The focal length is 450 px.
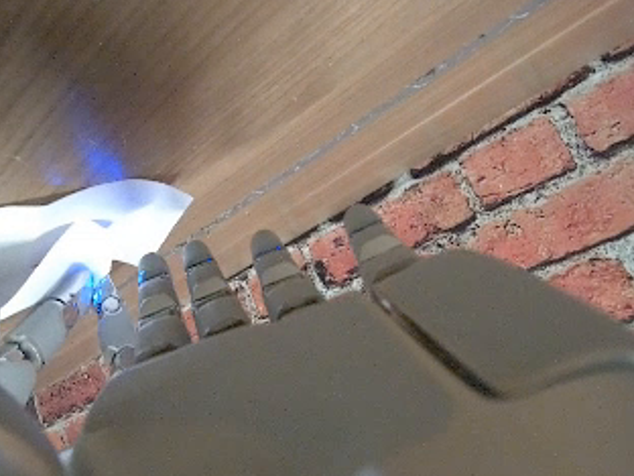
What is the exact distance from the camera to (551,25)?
33.9 cm

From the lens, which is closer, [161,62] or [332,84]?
[161,62]

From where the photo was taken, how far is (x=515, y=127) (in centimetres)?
54.5

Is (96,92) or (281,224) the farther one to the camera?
(281,224)

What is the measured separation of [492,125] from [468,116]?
93mm

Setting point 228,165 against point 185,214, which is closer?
point 228,165

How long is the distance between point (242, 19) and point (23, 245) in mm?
133

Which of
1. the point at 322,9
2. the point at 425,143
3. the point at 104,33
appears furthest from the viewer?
the point at 425,143

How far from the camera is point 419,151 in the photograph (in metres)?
0.49

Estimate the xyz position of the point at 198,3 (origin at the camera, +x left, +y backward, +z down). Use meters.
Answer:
(0.034, -0.124, -0.062)

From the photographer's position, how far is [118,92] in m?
0.14

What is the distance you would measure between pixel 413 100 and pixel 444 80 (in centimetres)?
2.0

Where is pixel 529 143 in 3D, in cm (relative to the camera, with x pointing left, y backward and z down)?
(-20.1, -54.3, -8.9)

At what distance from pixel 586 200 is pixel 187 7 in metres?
0.50

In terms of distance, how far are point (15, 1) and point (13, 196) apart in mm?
89

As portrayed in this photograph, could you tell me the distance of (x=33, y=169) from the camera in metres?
0.14

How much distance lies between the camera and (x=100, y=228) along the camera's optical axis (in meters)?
0.21

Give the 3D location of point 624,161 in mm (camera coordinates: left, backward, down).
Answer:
(-269, -526, -67)

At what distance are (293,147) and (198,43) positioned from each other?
0.467ft

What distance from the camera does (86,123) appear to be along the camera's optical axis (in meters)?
0.14

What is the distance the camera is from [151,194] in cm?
21.8

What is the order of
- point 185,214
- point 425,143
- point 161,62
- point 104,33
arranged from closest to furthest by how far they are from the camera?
point 104,33
point 161,62
point 185,214
point 425,143

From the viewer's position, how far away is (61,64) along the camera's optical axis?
0.11m
